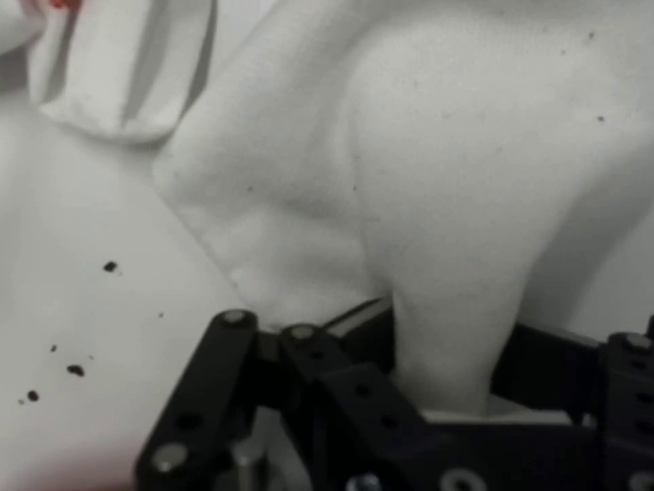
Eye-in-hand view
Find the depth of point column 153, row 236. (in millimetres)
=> 158 millimetres
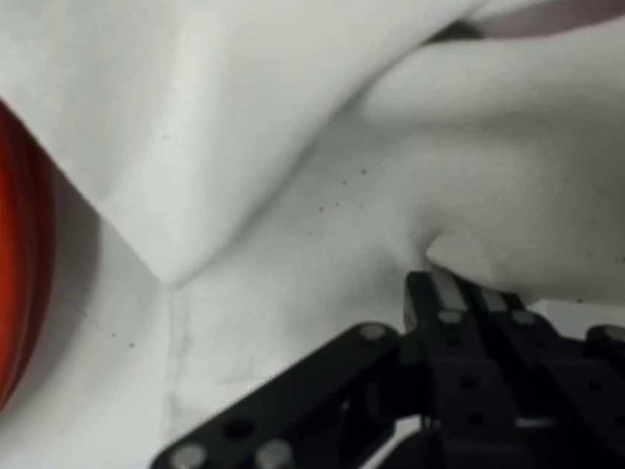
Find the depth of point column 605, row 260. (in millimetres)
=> 132 millimetres
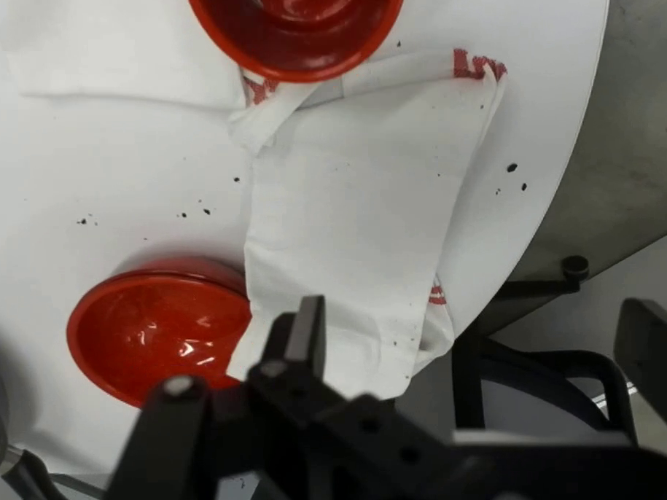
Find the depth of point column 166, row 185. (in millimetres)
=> 387 millimetres
